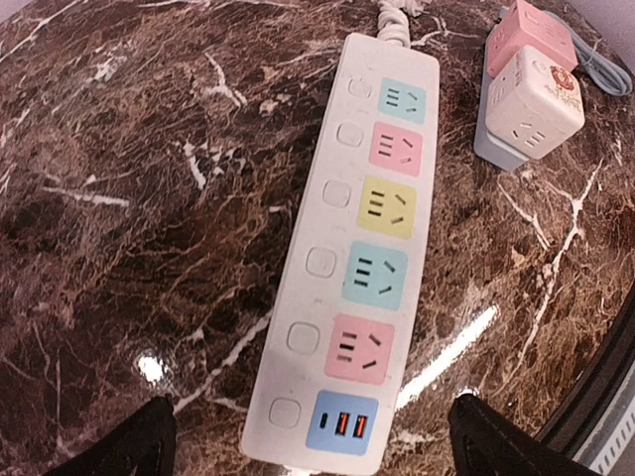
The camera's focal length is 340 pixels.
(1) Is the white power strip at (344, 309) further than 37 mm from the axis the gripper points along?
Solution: No
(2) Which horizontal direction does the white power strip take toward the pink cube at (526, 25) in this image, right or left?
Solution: Right
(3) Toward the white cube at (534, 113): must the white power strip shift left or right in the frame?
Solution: Right
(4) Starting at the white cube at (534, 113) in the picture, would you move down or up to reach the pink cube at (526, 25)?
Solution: Up
